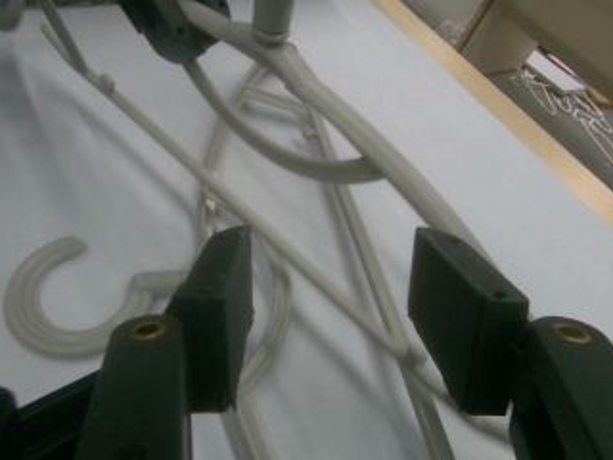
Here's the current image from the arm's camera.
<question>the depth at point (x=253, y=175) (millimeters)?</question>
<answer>About 278mm</answer>
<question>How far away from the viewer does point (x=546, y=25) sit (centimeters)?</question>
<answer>About 147.1cm</answer>
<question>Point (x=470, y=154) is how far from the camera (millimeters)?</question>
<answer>About 368mm</answer>
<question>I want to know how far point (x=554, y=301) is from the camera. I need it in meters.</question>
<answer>About 0.293m</answer>
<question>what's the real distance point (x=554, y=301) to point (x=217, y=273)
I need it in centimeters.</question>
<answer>About 28.8cm</answer>
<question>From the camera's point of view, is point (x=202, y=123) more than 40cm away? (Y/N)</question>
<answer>N</answer>
